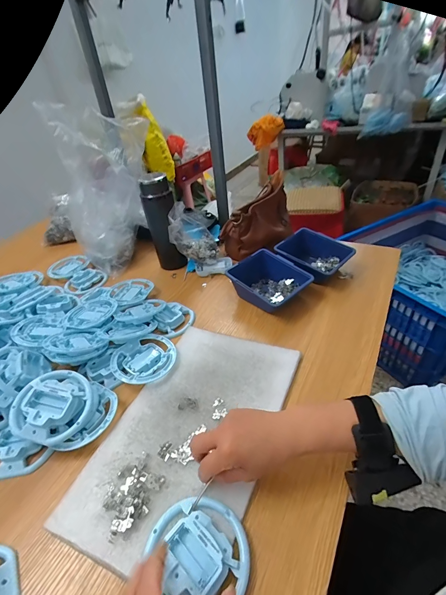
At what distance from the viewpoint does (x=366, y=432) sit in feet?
0.98

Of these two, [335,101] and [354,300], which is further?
[335,101]

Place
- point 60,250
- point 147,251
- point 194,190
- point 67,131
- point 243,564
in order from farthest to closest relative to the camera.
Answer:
point 194,190
point 60,250
point 147,251
point 67,131
point 243,564

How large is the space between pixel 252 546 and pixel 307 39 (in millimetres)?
2547

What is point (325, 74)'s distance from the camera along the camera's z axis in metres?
1.56

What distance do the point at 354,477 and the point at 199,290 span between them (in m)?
0.46

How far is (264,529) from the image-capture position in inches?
12.43

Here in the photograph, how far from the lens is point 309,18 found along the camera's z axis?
1792 millimetres

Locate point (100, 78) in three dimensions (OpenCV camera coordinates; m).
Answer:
(-0.309, -0.551, 0.748)

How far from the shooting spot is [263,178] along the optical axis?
2.73m

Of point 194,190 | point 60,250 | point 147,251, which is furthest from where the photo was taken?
point 194,190

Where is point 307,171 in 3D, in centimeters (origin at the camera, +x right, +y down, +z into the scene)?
(54.5, -81.3, 191.1)

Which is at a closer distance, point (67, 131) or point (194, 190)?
point (67, 131)

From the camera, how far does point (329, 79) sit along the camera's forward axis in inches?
62.53

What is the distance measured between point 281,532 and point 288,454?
0.277ft

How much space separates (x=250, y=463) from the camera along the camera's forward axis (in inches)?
11.99

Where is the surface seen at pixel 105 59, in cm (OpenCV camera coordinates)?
(-68.3, -138.8, 172.9)

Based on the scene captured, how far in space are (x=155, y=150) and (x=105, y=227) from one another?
1.33 metres

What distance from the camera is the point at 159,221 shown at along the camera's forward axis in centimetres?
69.4

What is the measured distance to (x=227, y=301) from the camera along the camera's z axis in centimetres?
62.3

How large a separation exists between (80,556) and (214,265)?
540mm

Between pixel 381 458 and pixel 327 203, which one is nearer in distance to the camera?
pixel 381 458

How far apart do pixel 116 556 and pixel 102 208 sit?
0.67m
